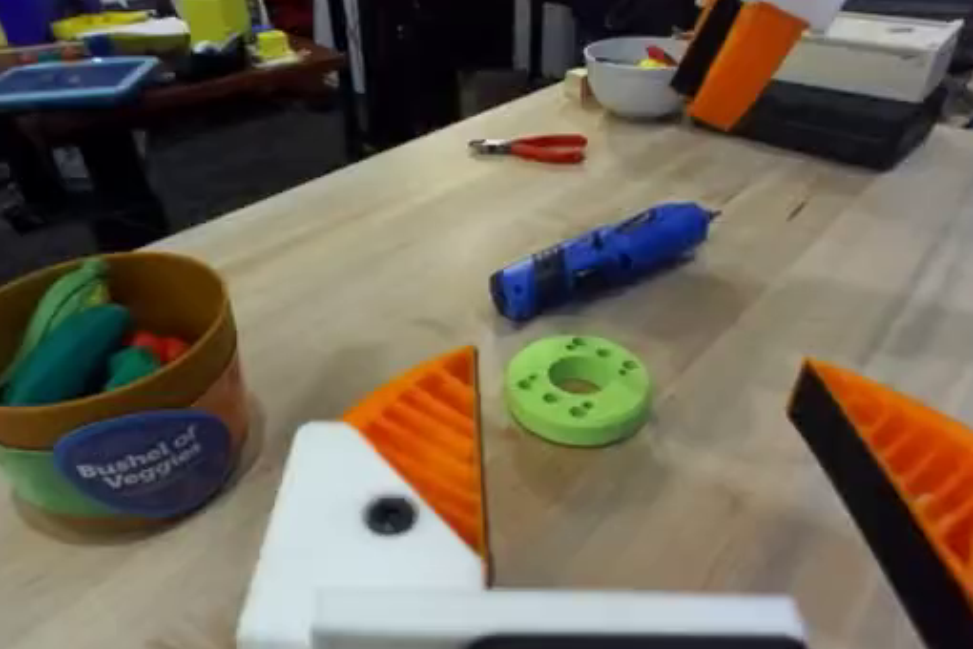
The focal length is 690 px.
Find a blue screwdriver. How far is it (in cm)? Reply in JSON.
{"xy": [605, 262], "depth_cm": 52.4}
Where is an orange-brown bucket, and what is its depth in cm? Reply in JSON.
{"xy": [88, 407], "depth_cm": 30.1}
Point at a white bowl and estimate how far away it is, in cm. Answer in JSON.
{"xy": [645, 79], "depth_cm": 80.7}
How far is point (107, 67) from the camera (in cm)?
137.6
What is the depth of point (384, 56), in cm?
254.2
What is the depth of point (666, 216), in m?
0.56
